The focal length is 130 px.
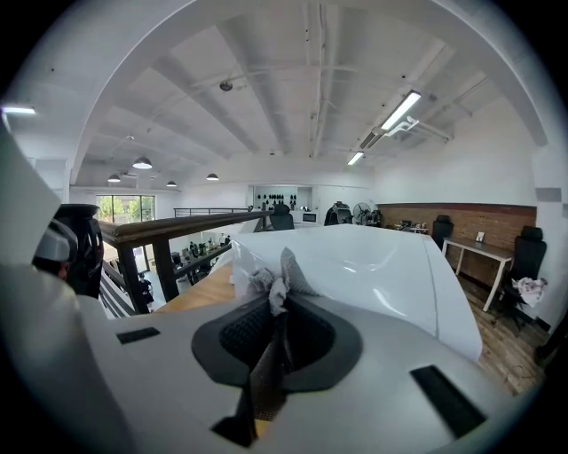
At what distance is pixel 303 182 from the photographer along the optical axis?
5.55 m

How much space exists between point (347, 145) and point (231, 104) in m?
3.89

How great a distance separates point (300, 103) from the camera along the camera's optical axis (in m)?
2.52

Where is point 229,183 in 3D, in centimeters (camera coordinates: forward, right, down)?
(547.9, -232.3, -181.2)

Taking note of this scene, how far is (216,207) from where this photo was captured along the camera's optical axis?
5.52 metres

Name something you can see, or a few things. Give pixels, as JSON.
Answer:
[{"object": "grey cloth", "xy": [271, 285]}]

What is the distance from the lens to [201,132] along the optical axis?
3.49 meters

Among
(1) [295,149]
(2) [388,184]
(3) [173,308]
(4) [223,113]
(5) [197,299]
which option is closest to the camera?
(3) [173,308]

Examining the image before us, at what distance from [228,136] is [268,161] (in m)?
1.97

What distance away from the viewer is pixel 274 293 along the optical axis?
93 millimetres

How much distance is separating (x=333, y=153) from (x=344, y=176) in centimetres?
105.0

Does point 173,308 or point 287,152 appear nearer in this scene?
point 173,308

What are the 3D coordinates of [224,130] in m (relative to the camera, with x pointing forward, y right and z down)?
(3.602, -1.861, -3.054)

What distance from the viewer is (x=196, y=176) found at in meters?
5.41

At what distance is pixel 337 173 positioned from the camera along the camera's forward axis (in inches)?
208.58

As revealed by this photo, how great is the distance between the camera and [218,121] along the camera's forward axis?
2.99 metres

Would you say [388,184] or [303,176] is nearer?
[388,184]

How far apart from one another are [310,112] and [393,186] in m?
3.43
